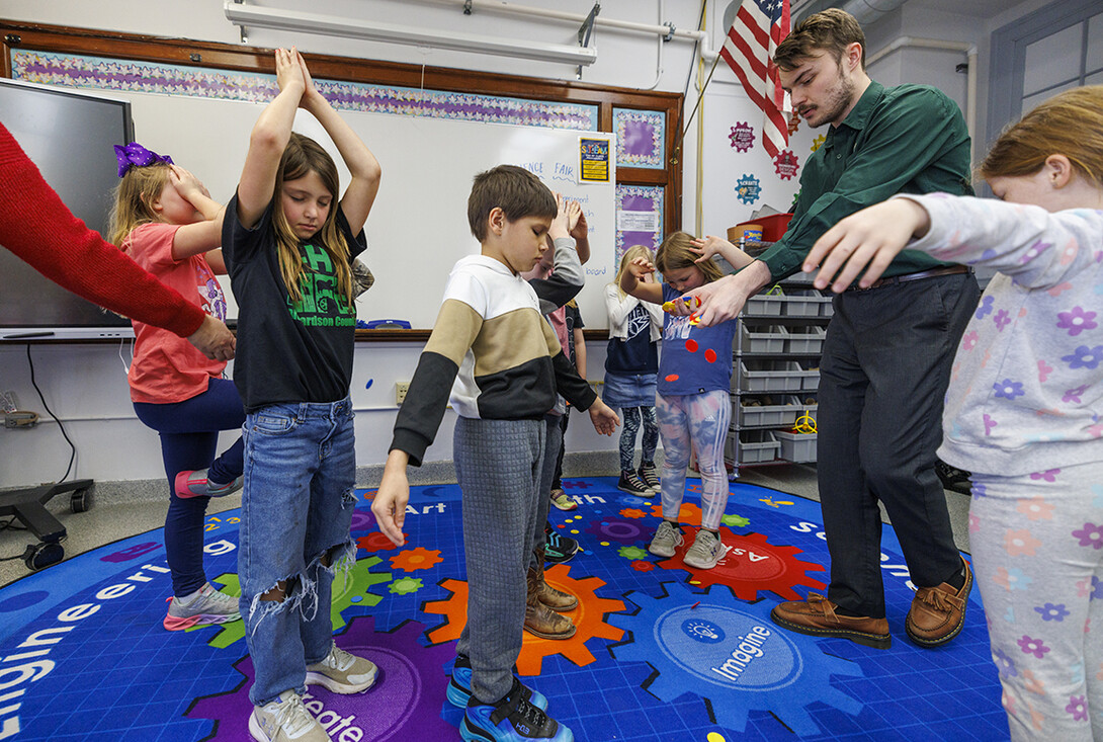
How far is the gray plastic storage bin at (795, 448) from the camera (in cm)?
283.2
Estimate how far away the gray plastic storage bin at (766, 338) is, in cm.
285.9
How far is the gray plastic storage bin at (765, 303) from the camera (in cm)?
284.8
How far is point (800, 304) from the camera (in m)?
2.953
